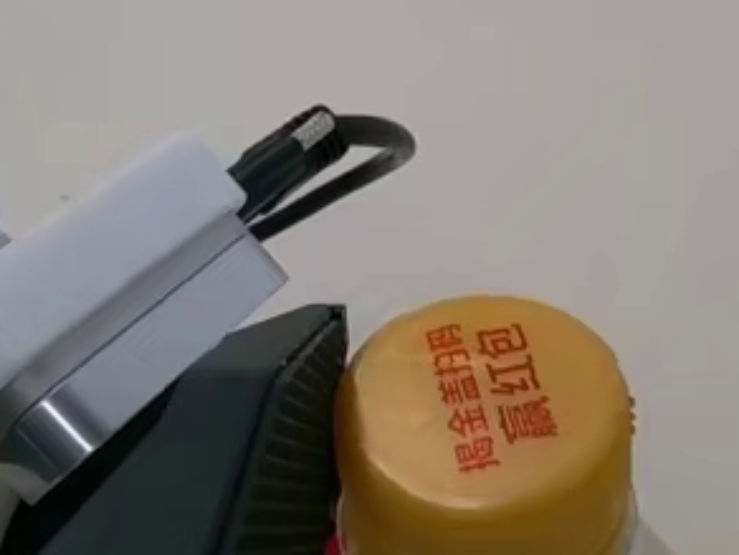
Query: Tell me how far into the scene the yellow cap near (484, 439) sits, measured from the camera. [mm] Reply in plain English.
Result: About 90 millimeters.
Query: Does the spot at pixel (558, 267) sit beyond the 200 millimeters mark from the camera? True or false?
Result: True
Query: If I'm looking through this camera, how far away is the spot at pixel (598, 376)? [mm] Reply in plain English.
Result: It's 90 millimeters away.
